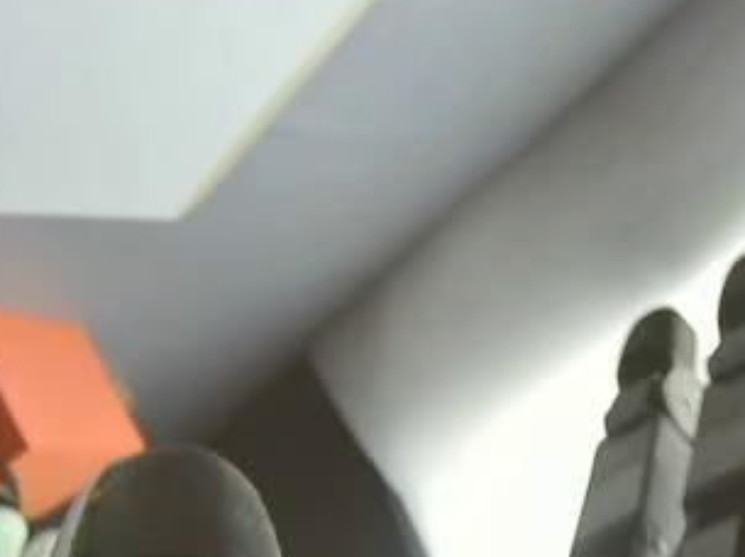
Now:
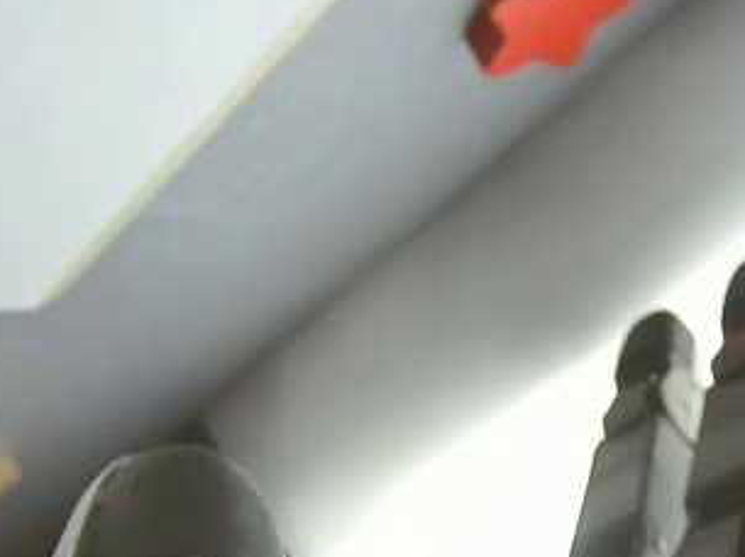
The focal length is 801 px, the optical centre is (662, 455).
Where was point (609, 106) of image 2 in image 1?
[711, 20]
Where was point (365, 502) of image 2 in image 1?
[465, 425]
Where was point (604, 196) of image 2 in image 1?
[703, 113]
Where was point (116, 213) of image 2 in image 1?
[252, 120]
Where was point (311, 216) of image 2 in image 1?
[423, 134]
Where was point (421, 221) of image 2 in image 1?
[522, 145]
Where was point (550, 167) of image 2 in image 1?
[650, 85]
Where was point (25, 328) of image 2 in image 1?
[166, 237]
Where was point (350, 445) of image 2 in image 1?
[451, 370]
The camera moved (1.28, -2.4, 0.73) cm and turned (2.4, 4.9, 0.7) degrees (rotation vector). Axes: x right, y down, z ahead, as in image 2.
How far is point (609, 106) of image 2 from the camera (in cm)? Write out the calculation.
Same point in image 1: (711, 20)
Lens distortion: small
Without the rotation = (711, 20) rotated by (-2.4, -4.9, -0.7) degrees = (637, 63)
Shift in y = 63 - 106 = -43 px
Pixels from centre = 63 - 455 = -392 px
Depth = (focal length · move down - pixels from centre · move ahead) / shift = (801 · (-2.4) - (-392) · 0.73) / (-43) = (-1922.4 - (-286.16)) / (-43) = -1636.24 / (-43) = 38.1 cm
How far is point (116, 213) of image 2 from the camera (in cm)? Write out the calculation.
Same point in image 1: (252, 120)
Lens distortion: small
Without the rotation = (252, 120) rotated by (-2.4, -4.9, -0.7) degrees = (165, 149)
Shift in y = 149 - 213 = -64 px
Pixels from centre = 149 - 455 = -306 px
Depth = (focal length · move down - pixels from centre · move ahead) / shift = (801 · (-2.4) - (-306) · 0.73) / (-64) = (-1922.4 - (-223.38)) / (-64) = -1699.02 / (-64) = 26.5 cm
